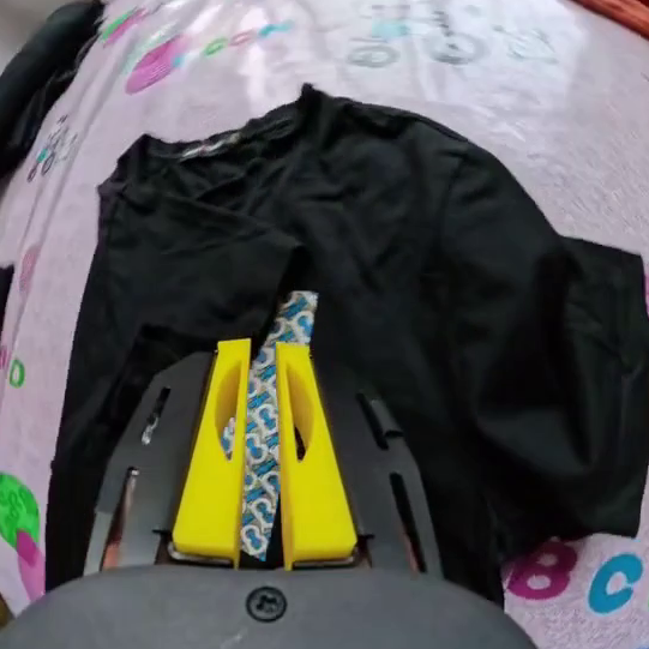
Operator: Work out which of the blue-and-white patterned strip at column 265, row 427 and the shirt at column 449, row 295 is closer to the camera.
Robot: The shirt.
